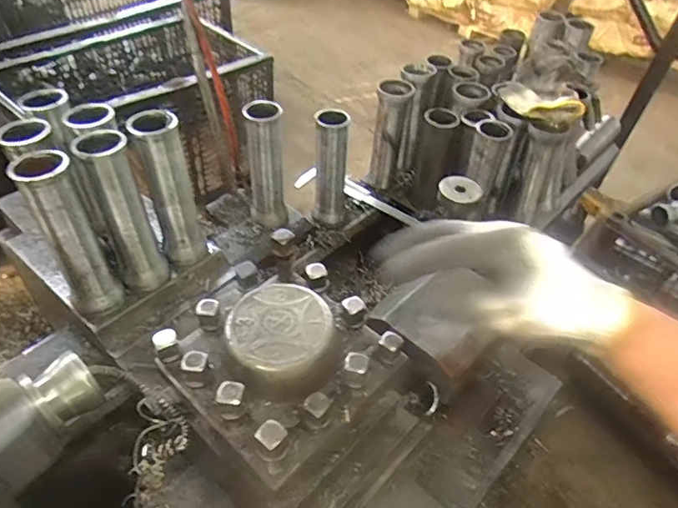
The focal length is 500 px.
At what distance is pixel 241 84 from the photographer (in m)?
1.844

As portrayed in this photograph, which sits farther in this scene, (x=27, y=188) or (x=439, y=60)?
(x=439, y=60)

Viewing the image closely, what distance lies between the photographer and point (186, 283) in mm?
634

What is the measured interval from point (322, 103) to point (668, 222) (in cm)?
177.3

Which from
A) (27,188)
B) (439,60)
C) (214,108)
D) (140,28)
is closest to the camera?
(27,188)

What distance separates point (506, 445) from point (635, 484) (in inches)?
43.12

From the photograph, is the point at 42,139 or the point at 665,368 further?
the point at 42,139

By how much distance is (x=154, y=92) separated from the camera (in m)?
1.528

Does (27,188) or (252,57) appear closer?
(27,188)

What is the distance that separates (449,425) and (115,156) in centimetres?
45.8

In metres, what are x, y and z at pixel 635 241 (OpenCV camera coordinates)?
(0.701, -0.030, 1.188)

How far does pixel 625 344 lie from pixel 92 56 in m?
2.087

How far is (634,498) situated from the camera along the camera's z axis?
1.333 meters

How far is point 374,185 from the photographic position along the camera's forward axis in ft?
2.977

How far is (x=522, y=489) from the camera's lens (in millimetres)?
1359

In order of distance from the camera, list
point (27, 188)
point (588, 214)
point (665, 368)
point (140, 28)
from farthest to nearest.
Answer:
point (140, 28) → point (588, 214) → point (27, 188) → point (665, 368)

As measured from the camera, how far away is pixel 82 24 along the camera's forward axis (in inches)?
71.60

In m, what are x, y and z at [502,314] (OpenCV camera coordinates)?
(0.108, 0.040, 0.332)

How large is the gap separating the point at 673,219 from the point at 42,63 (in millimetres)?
2033

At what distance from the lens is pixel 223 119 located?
0.808 m

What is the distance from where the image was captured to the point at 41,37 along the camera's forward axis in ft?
5.946

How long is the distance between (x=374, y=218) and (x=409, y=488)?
0.475 meters

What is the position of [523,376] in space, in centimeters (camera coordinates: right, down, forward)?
(22.4, 14.9, 61.3)
